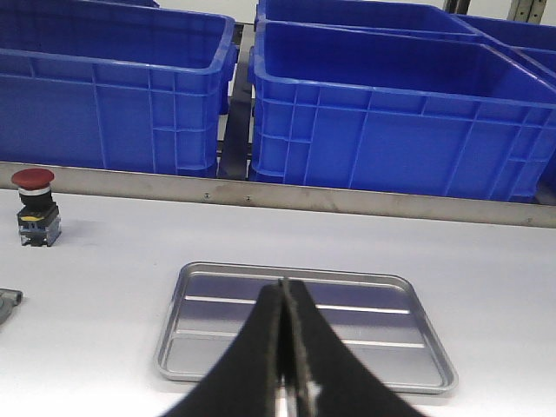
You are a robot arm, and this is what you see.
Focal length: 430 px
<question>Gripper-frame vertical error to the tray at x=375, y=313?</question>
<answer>6.9 inches down</answer>
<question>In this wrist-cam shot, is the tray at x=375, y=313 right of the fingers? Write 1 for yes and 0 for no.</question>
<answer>1</answer>
